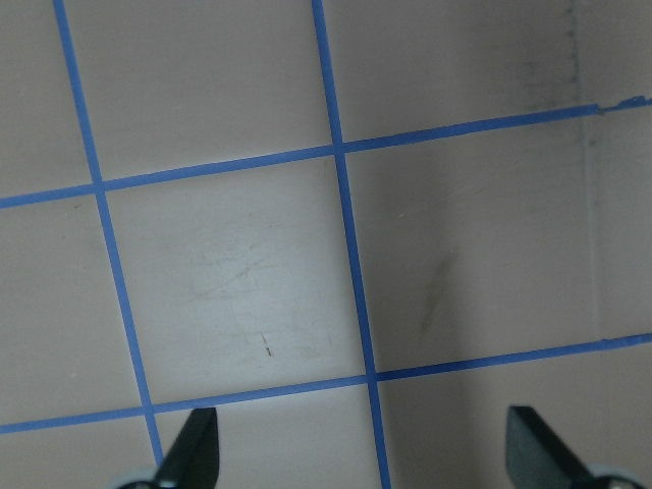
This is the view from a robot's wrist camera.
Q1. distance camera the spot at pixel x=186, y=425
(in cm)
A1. 13.3

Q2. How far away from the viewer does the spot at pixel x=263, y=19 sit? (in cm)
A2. 44.3

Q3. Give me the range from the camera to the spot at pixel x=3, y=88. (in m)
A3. 0.455

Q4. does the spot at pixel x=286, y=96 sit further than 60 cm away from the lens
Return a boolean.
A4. False

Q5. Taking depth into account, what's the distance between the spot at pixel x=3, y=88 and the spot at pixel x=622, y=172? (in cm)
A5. 61.1

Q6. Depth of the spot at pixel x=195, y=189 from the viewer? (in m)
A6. 0.470

